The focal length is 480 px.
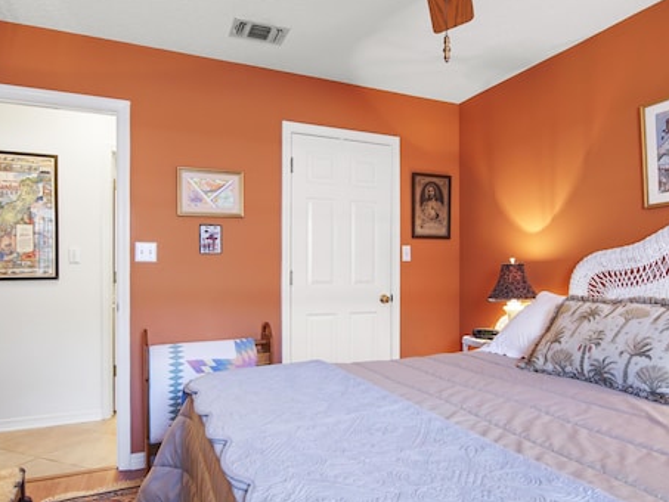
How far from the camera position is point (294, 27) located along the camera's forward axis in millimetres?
2695

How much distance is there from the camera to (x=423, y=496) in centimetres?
83

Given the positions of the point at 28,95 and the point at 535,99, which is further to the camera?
the point at 535,99

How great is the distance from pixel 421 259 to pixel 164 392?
80.9 inches

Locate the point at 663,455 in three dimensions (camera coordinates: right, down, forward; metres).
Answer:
(0.77, 0.48, 1.10)

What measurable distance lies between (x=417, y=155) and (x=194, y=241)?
71.1 inches

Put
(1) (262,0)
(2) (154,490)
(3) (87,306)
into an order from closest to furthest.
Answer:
1. (2) (154,490)
2. (1) (262,0)
3. (3) (87,306)

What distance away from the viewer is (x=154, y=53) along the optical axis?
2.96 metres

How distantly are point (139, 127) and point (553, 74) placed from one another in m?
2.58

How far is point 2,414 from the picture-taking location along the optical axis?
11.1ft

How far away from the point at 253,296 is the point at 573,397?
208 centimetres

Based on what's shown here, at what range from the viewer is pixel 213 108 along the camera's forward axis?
3.10 metres

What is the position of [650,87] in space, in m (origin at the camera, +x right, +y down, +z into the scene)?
(1.63, -0.84, 2.46)

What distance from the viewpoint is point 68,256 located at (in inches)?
143

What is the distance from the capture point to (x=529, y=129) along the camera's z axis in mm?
3183

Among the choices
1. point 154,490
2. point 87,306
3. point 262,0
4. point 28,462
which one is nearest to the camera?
point 154,490

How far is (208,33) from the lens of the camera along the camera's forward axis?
2.77 m

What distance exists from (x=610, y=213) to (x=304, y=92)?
2.08 meters

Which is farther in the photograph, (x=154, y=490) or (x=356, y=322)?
(x=356, y=322)

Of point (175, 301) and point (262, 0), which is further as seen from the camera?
point (175, 301)

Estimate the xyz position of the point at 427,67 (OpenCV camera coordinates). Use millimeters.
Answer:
(619, -1221, 3197)

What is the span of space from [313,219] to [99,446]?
205 centimetres

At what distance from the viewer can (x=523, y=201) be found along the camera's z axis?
322 centimetres
